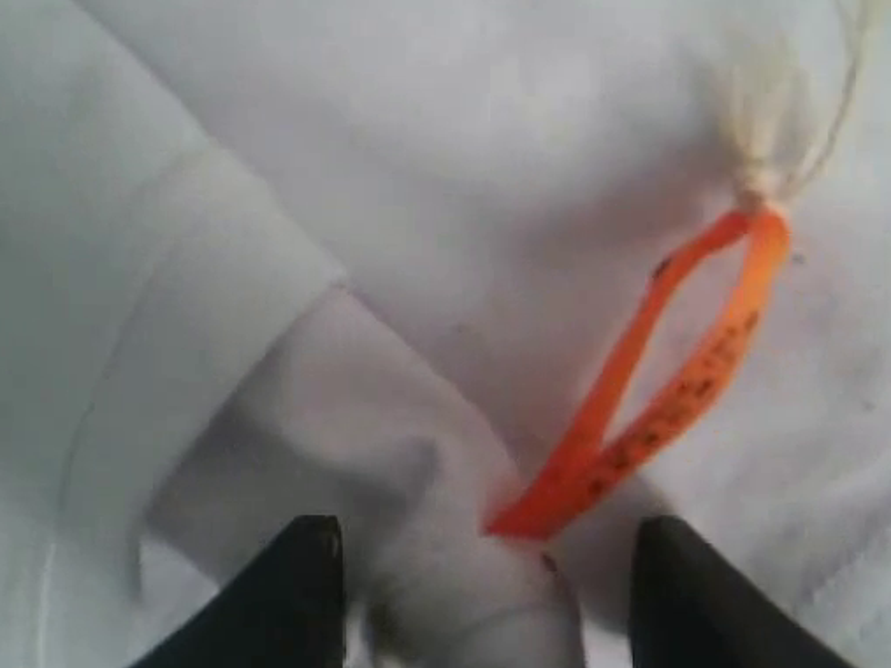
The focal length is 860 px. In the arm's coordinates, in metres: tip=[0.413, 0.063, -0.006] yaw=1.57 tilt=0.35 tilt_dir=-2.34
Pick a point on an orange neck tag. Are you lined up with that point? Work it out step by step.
Orange neck tag: at (696, 385)
Going straight down, the gripper lands at: (483, 571)
Offset right in the picture ≈ 0.027 m
Offset up in the picture ≈ 0.026 m
Picture right, in the arm's axes = (cos(yaw), sin(yaw)) = (cos(1.57), sin(1.57)) = (0.001, 1.000)
Picture up, in the arm's axes = (-sin(yaw), cos(yaw)) = (-1.000, 0.001)
Move = offset right · picture right + offset up · picture up = 0.027 · (0.001, 1.000) + 0.026 · (-1.000, 0.001) = (-0.026, 0.027) m
Goal = tip + move = (0.413, 0.063) + (-0.026, 0.027) = (0.387, 0.090) m
Length of the move = √((-0.026)² + 0.027²) = 0.037 m
Lined up (within 0.02 m)? 0.037 ≥ 0.02, so no
